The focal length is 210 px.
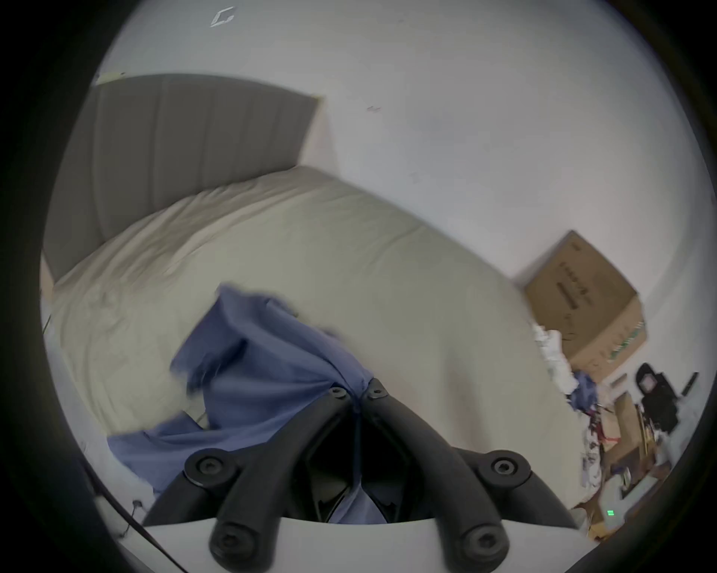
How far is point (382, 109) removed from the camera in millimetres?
766

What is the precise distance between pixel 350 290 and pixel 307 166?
932 millimetres

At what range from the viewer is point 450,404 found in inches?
13.13

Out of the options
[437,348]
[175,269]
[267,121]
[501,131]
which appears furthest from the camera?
[501,131]

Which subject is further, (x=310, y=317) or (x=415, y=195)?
(x=415, y=195)

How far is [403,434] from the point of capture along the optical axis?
61mm

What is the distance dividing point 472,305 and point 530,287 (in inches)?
31.17

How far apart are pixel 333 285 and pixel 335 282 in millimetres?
10

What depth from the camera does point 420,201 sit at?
39.29 inches

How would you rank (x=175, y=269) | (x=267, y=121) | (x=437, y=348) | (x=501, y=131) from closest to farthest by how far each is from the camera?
1. (x=175, y=269)
2. (x=437, y=348)
3. (x=267, y=121)
4. (x=501, y=131)

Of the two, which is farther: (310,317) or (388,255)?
(388,255)

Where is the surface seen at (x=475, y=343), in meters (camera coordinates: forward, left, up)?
(0.487, -0.303, -0.145)

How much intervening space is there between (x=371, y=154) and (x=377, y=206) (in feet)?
1.009

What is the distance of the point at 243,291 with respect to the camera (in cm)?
33.3

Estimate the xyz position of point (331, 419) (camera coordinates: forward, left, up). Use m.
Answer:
(0.072, 0.011, -0.052)

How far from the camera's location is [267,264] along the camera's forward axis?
396mm

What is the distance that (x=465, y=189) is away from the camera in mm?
893

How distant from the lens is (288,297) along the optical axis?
36.5 cm

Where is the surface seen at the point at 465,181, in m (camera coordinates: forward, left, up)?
(0.869, -0.517, 0.520)

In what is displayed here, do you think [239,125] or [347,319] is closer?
[347,319]

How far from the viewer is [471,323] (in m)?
0.540

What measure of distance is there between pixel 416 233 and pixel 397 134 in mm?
509

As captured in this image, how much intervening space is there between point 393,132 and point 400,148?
0.280ft
